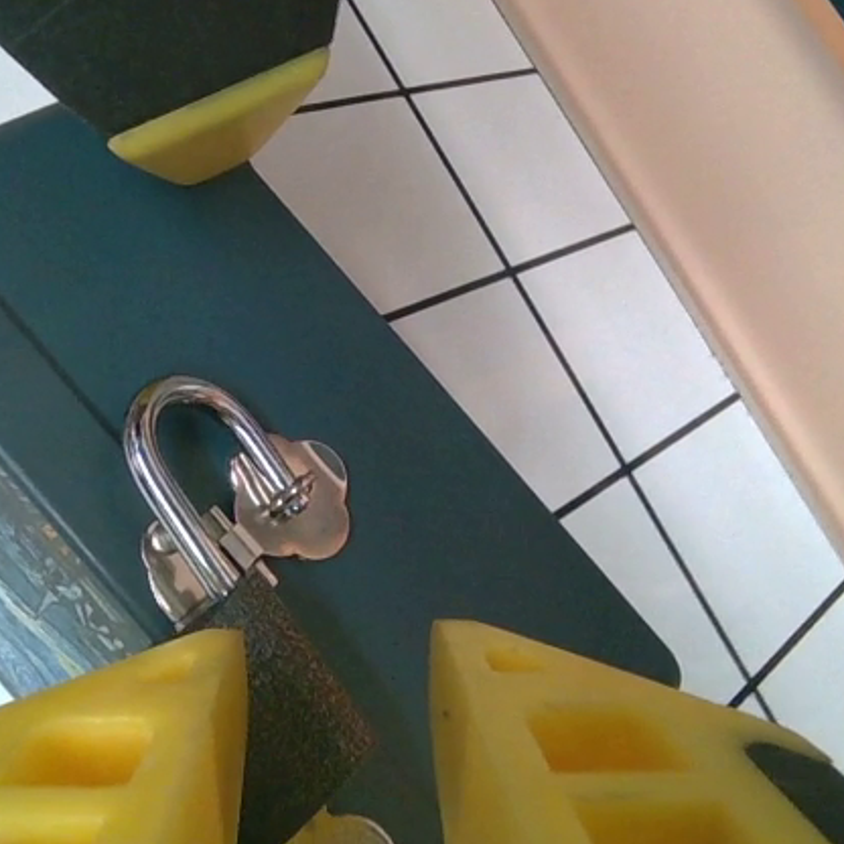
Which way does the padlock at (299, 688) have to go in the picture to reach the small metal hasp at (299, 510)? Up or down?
up
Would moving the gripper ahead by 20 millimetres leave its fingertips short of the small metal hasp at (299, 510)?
yes
